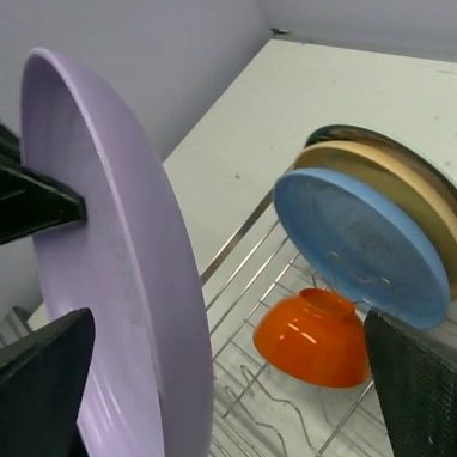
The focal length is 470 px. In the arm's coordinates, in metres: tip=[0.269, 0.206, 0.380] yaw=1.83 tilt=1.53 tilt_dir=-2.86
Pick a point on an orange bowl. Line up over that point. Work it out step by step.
Orange bowl: at (310, 335)
Going straight down, the gripper lands at: (226, 304)
Error right in the image ≈ -0.056 m, ignoring height (the point only appears right of the landing spot because of the viewpoint)
Error up in the image ≈ 0.112 m, ignoring height (the point only appears below the landing spot because of the viewpoint)
Image right, in the arm's axes = (cos(yaw), sin(yaw)) = (cos(1.83), sin(1.83)) = (-0.256, 0.967)
Image up, in the arm's axes = (-sin(yaw), cos(yaw)) = (-0.967, -0.256)
Move = error right × image right + error up × image up = -0.056 × (-0.256, 0.967) + 0.112 × (-0.967, -0.256) = (-0.094, -0.083) m
New position = tip + move = (0.269, 0.206) + (-0.094, -0.083) = (0.175, 0.123) m
Length of the move = √((-0.094)² + (-0.083)²) = 0.125 m
Lined up to begin with (within 0.02 m)? 0.125 ≥ 0.02, so no
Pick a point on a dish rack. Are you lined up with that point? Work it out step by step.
Dish rack: at (305, 449)
Going straight down, the gripper lands at: (226, 304)
Error right in the image ≈ -0.110 m, ignoring height (the point only appears right of the landing spot because of the viewpoint)
Error up in the image ≈ 0.046 m, ignoring height (the point only appears below the landing spot because of the viewpoint)
Image right, in the arm's axes = (cos(yaw), sin(yaw)) = (cos(1.83), sin(1.83)) = (-0.256, 0.967)
Image up, in the arm's axes = (-sin(yaw), cos(yaw)) = (-0.967, -0.256)
Move = error right × image right + error up × image up = -0.110 × (-0.256, 0.967) + 0.046 × (-0.967, -0.256) = (-0.016, -0.118) m
New position = tip + move = (0.269, 0.206) + (-0.016, -0.118) = (0.253, 0.088) m
Length of the move = √((-0.016)² + (-0.118)²) = 0.119 m
Lined up (within 0.02 m)? 0.119 ≥ 0.02, so no
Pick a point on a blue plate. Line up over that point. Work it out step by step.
Blue plate: at (358, 239)
Going straight down, the gripper lands at: (226, 304)
Error right in the image ≈ 0.000 m
Error up in the image ≈ 0.203 m
Image right, in the arm's axes = (cos(yaw), sin(yaw)) = (cos(1.83), sin(1.83)) = (-0.256, 0.967)
Image up, in the arm's axes = (-sin(yaw), cos(yaw)) = (-0.967, -0.256)
Move = error right × image right + error up × image up = 0.000 × (-0.256, 0.967) + 0.203 × (-0.967, -0.256) = (-0.196, -0.052) m
New position = tip + move = (0.269, 0.206) + (-0.196, -0.052) = (0.073, 0.154) m
Length of the move = √((-0.196)² + (-0.052)²) = 0.203 m
Lined up to begin with (within 0.02 m)? 0.203 ≥ 0.02, so no
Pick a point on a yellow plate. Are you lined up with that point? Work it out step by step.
Yellow plate: at (379, 169)
Going straight down, the gripper lands at: (226, 304)
Error right in the image ≈ 0.043 m
Error up in the image ≈ 0.193 m
Image right, in the arm's axes = (cos(yaw), sin(yaw)) = (cos(1.83), sin(1.83)) = (-0.256, 0.967)
Image up, in the arm's axes = (-sin(yaw), cos(yaw)) = (-0.967, -0.256)
Move = error right × image right + error up × image up = 0.043 × (-0.256, 0.967) + 0.193 × (-0.967, -0.256) = (-0.198, -0.008) m
New position = tip + move = (0.269, 0.206) + (-0.198, -0.008) = (0.071, 0.198) m
Length of the move = √((-0.198)² + (-0.008)²) = 0.198 m
Lined up (within 0.02 m)? 0.198 ≥ 0.02, so no
